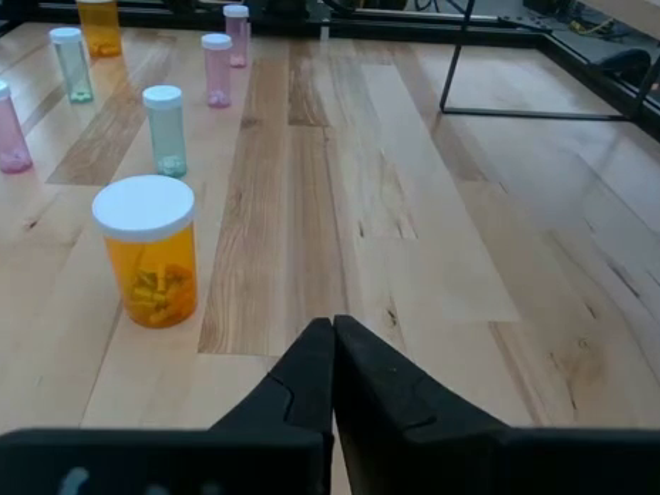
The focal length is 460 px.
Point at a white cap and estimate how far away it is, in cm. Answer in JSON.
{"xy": [145, 205], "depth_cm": 20.6}
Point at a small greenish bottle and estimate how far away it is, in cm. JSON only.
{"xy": [161, 94], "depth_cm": 31.1}
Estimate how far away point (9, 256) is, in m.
0.273
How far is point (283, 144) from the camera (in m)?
0.398
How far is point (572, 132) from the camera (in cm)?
45.1
